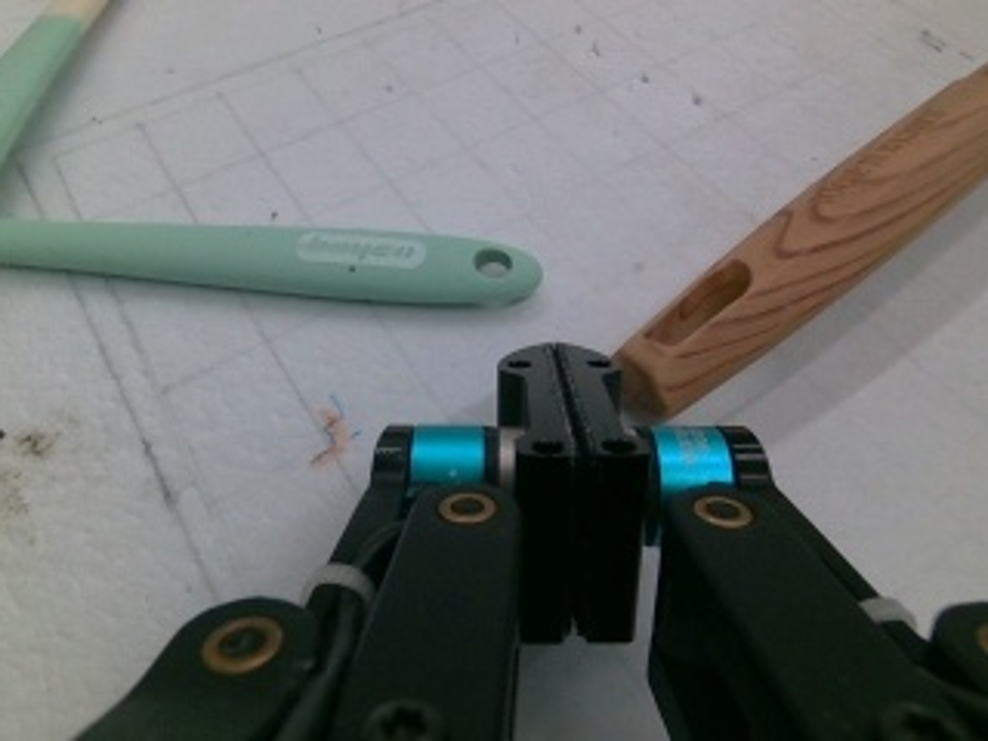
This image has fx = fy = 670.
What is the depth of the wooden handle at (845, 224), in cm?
11.8
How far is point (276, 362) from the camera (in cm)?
12.1
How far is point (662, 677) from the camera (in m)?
0.07
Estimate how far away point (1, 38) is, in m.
0.17
